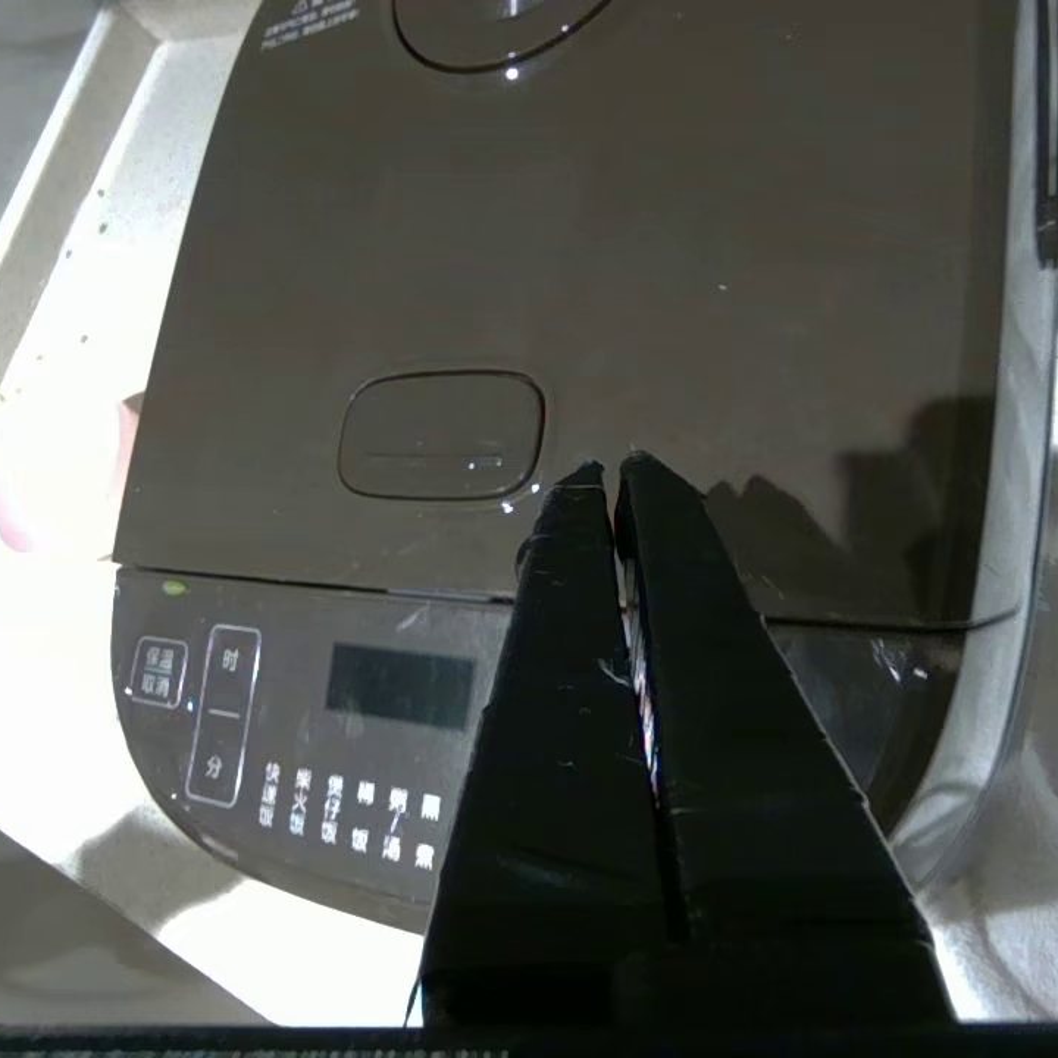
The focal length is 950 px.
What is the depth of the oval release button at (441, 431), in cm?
24.1
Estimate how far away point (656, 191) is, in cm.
21.9
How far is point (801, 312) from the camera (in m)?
0.196
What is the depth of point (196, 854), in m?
0.496
